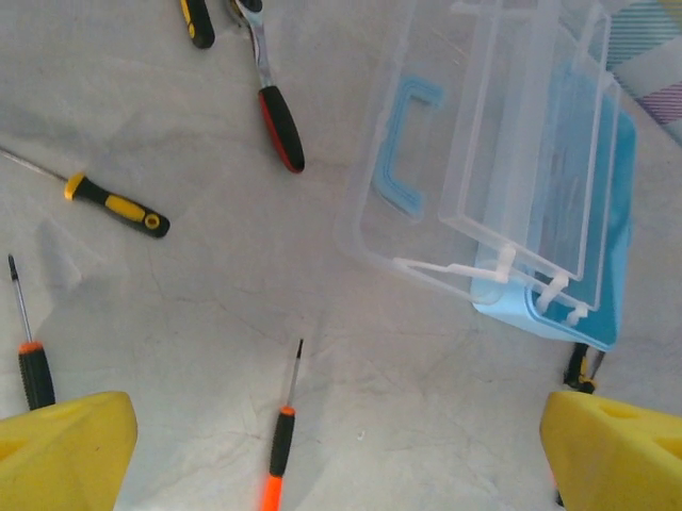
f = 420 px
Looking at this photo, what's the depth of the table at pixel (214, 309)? 28.8 cm
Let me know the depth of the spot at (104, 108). 26.3 cm
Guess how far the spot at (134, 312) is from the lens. 26.3 cm
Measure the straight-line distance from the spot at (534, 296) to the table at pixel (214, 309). 25.9 cm
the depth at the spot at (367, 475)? 33.8 cm
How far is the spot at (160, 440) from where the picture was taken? 26.4 cm
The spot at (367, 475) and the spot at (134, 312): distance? 22.2 cm
